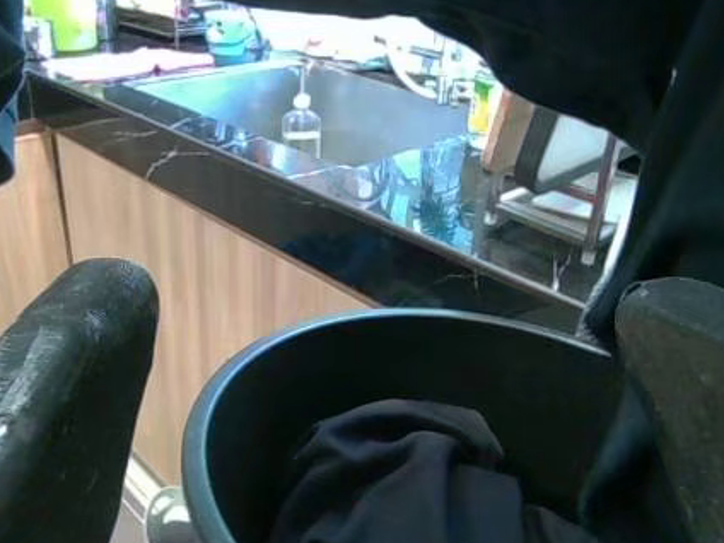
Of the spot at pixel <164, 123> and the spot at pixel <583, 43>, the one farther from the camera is the spot at pixel <164, 123>.
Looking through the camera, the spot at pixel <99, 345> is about 2.9 in away.
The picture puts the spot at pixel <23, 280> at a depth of 48.9 in.
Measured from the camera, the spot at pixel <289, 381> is 16.2 in away.
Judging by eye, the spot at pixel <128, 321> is 3.3 in from the camera.
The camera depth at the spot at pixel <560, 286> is 22.9 in.
